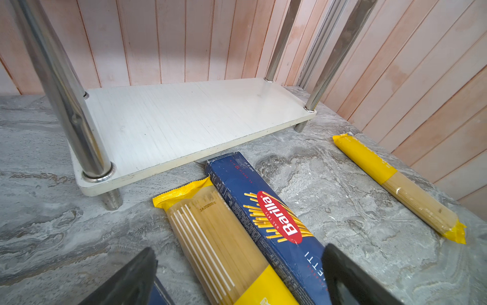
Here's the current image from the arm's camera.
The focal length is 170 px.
### How far is the fingertip position from the narrow blue box at (x=291, y=249) (cm)? Format: JSON
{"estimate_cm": 15.2}

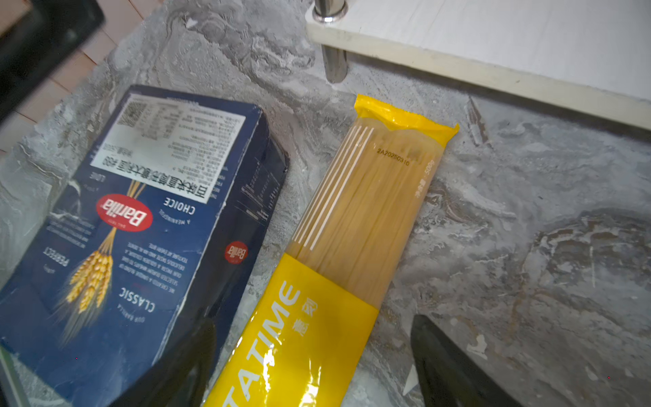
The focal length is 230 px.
### How far is the fingertip position from the yellow spaghetti bag at (x=295, y=358) (cm)? Format: JSON
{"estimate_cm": 6.6}

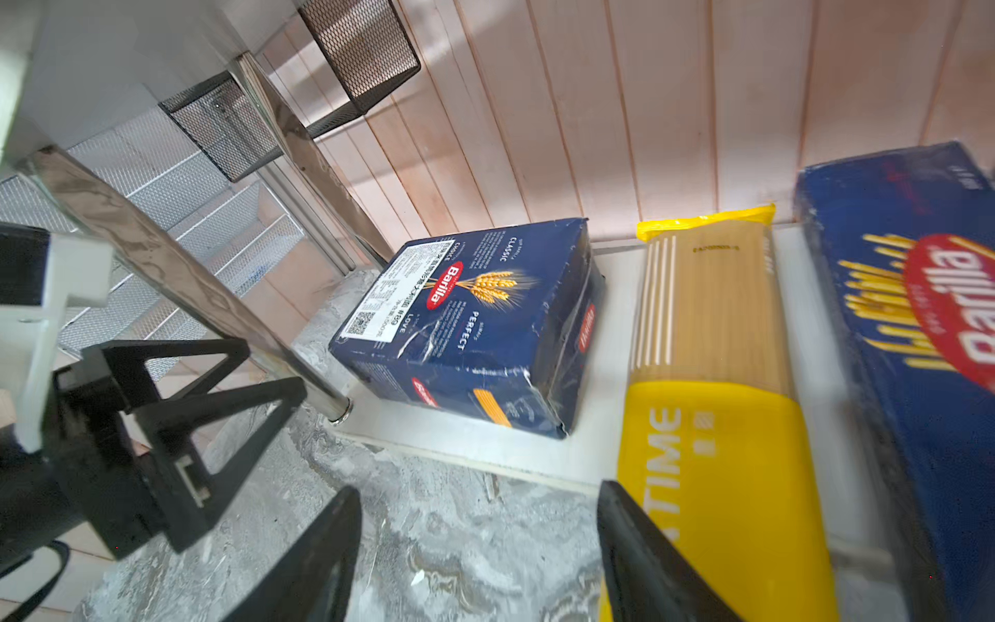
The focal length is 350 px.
### How far is the fingertip position from the wide Barilla box at (x=464, y=335) (cm)? Format: JSON
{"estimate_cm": 14.3}

